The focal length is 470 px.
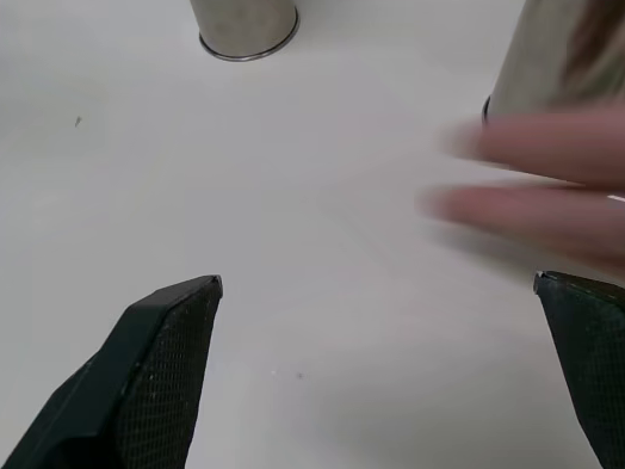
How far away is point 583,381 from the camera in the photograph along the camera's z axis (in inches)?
3.23

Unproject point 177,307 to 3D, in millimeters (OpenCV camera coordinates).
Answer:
(-23, 12, 79)

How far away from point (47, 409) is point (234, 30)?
237 mm

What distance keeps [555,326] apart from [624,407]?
0.083 ft

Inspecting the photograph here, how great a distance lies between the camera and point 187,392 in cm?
8.2

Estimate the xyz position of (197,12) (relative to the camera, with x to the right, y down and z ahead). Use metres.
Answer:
(-0.062, -0.120, 0.259)

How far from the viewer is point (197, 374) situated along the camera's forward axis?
89 millimetres

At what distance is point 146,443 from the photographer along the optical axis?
6.5cm

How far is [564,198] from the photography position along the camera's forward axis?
128mm

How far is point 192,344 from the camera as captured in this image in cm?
8.6

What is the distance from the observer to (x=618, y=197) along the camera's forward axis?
118mm

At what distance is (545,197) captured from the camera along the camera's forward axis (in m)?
0.132

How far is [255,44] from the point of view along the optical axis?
0.263m

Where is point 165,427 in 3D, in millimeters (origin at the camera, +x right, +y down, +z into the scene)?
(-22, 29, 71)
